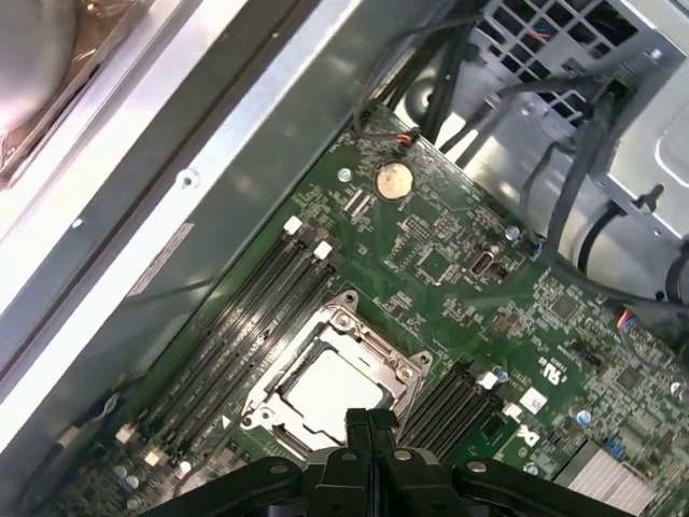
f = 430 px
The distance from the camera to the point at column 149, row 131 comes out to 9.2 cm.
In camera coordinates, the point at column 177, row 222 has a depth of 9.5 cm.
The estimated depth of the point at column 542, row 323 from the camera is 25.0 cm.
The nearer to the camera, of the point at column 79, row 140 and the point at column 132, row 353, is the point at column 132, row 353.
